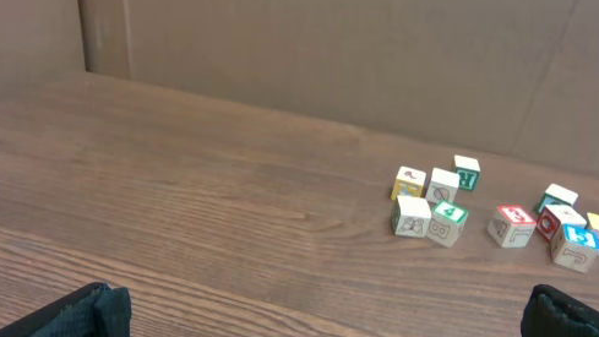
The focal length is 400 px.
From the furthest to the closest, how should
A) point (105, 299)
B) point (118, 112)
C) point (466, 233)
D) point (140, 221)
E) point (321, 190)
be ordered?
point (118, 112), point (321, 190), point (466, 233), point (140, 221), point (105, 299)

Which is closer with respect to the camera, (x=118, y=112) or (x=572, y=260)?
(x=572, y=260)

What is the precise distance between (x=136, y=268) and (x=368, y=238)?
0.688 feet

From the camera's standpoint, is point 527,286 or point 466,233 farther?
point 466,233

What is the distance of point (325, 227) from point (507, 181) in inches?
11.23

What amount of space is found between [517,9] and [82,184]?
1.847ft

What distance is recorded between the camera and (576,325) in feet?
0.232

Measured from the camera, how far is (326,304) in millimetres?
313

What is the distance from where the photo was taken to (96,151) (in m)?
0.474

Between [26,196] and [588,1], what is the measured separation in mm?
673

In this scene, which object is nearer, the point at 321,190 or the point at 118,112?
the point at 321,190

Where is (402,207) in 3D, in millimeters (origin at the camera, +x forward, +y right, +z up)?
(390, 101, -39)

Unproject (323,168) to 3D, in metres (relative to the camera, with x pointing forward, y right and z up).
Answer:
(0.498, 0.031, 0.000)

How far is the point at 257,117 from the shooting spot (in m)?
0.612

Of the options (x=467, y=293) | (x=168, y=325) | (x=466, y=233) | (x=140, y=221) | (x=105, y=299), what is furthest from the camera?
(x=466, y=233)

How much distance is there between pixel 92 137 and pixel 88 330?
1.550 feet

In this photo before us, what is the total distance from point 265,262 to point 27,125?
0.383 m

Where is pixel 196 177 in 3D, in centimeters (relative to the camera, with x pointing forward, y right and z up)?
(45.0, -11.5, -1.0)

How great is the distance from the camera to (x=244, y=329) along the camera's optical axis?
0.941ft

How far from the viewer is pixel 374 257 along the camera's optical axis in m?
0.366

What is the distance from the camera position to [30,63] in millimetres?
623

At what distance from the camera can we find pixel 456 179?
0.447 m

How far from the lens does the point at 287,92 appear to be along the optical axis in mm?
653
